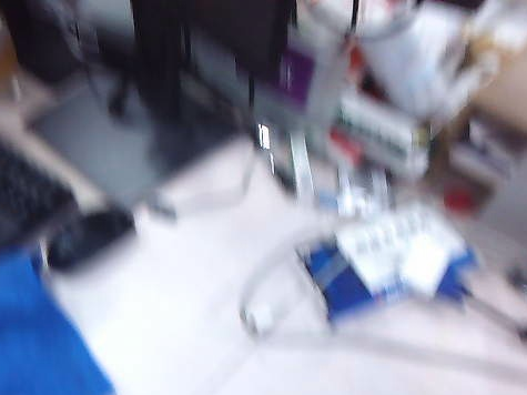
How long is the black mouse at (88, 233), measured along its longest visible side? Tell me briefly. Estimated 104 mm.
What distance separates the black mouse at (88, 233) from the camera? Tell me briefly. Close to 579 mm.
